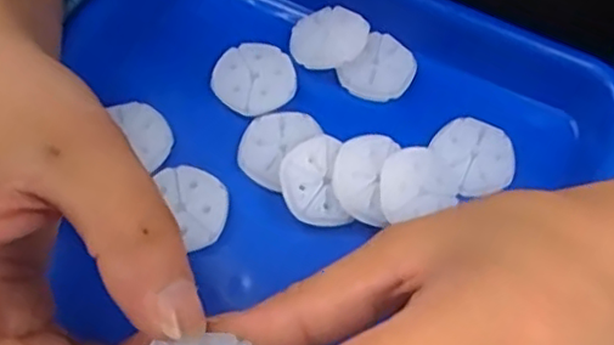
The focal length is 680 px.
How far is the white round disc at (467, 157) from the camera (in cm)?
30.8
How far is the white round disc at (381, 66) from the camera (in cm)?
32.8
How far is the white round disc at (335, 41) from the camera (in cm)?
33.0
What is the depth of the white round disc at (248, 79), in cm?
31.8
